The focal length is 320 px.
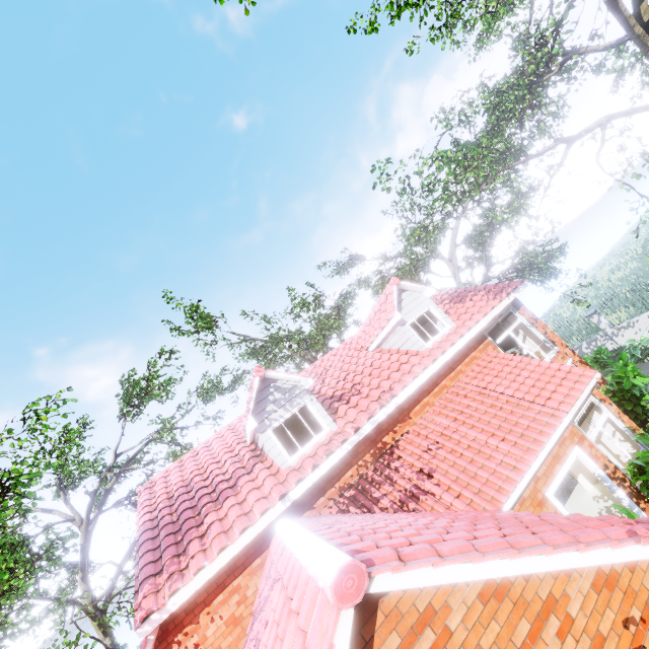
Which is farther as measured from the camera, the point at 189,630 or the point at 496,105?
the point at 496,105

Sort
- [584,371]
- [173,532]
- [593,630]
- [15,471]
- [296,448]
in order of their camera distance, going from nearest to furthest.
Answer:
[593,630], [15,471], [173,532], [584,371], [296,448]

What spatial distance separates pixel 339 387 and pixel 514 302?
8034 millimetres

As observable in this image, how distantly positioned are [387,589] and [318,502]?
635cm

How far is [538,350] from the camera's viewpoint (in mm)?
13664

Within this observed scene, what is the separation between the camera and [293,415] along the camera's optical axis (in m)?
9.62

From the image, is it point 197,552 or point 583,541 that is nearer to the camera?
point 583,541

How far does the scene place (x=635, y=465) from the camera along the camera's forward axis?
784 cm

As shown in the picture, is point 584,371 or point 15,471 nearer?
point 15,471

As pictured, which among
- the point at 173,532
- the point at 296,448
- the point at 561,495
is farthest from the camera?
the point at 296,448

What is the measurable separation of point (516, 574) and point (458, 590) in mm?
541

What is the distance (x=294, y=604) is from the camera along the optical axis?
3512 millimetres

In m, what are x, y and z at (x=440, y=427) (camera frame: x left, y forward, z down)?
(-3.40, 9.49, 3.01)

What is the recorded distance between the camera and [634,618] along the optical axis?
3215mm

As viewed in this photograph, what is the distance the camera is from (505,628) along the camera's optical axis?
2963 millimetres

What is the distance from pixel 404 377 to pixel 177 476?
834cm

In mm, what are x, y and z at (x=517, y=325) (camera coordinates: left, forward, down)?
(-8269, 13891, 22)

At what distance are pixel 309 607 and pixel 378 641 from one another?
67cm

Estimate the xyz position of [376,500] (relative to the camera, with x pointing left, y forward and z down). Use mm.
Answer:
(-1325, 8234, 4465)

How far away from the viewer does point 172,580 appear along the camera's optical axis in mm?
6848

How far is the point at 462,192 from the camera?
1049cm

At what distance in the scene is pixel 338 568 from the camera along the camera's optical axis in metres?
2.62

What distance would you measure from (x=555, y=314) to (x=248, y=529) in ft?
129
